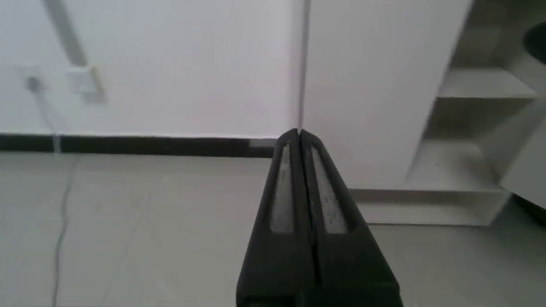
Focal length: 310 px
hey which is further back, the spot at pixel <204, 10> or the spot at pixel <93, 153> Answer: the spot at pixel <93, 153>
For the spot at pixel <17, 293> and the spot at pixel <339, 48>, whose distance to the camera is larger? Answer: the spot at pixel <17, 293>
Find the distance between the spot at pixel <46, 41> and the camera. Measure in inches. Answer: 27.1 inches
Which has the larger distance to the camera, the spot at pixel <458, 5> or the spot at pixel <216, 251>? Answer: the spot at pixel <216, 251>
